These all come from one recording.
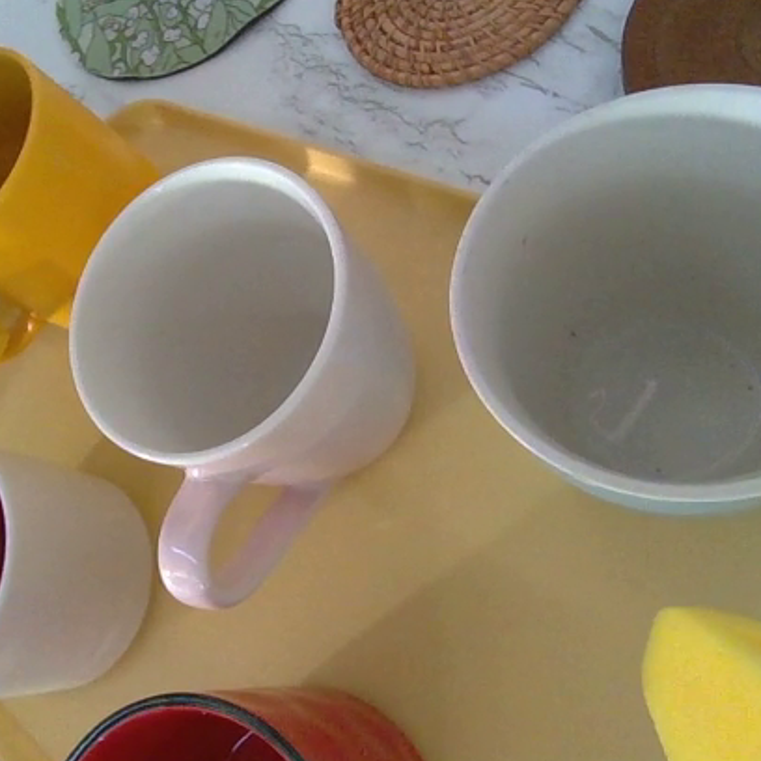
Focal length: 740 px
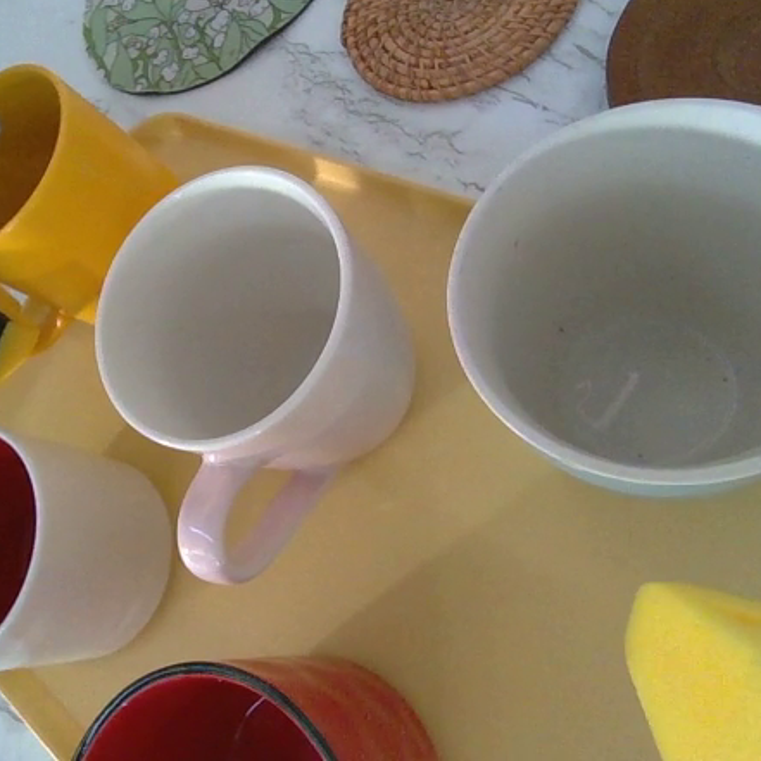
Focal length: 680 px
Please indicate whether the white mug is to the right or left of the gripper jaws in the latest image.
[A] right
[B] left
B

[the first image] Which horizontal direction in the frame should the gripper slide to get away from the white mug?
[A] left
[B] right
B

